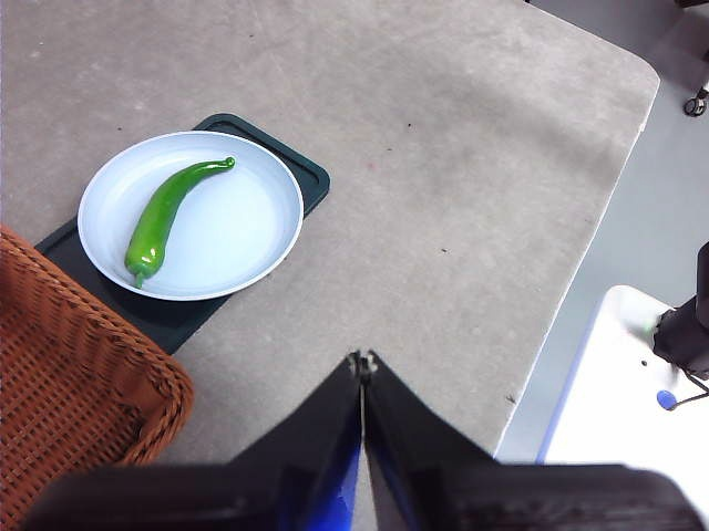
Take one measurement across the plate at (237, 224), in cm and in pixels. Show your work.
True size ~ 19.8 cm
Opposite edges: (79, 216), (302, 216)
Apparent size = 302 - 79 = 223 px
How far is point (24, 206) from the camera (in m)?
0.480
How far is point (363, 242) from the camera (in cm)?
51.1
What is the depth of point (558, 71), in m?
0.710
